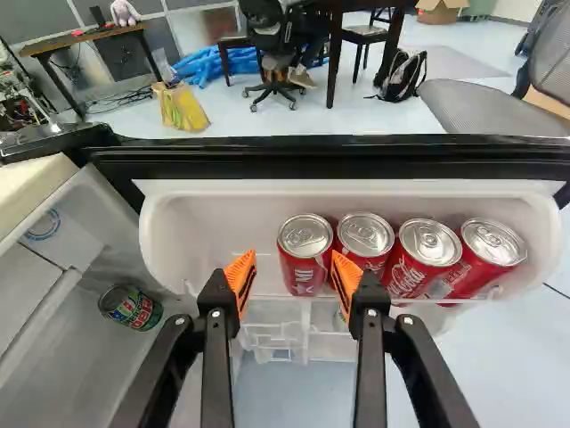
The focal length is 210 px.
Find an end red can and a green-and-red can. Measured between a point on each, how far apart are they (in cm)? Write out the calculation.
End red can: at (303, 257), depth ≈ 19.3 cm
Green-and-red can: at (131, 308), depth ≈ 38.9 cm
Offset across the image ≈ 33.4 cm
Depth offset = 38.9 − 19.3 = 19.6 cm
Straight-line distance = √(offset across the image² + depth offset²) = √(33.4² + 19.6²) = 38.7 cm
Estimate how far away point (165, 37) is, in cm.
249.9
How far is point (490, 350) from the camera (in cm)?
75.1
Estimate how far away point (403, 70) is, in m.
1.942
